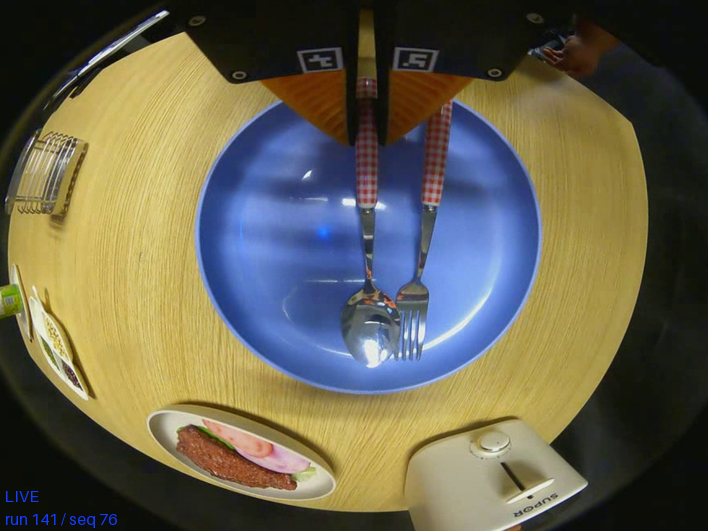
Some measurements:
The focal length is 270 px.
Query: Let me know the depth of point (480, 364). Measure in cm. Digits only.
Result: 18.5
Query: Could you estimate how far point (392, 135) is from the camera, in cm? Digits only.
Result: 12.1
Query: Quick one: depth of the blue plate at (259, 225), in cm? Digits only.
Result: 15.7
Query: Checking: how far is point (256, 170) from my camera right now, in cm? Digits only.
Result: 14.9
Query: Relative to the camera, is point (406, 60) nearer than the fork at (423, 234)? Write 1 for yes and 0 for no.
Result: 1
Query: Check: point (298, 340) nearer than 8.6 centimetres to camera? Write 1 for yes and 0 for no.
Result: 0
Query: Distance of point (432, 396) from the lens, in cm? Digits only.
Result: 18.9
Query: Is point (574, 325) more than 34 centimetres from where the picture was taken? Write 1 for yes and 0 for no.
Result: 0
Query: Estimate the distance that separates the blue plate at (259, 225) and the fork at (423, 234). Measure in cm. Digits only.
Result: 10.2
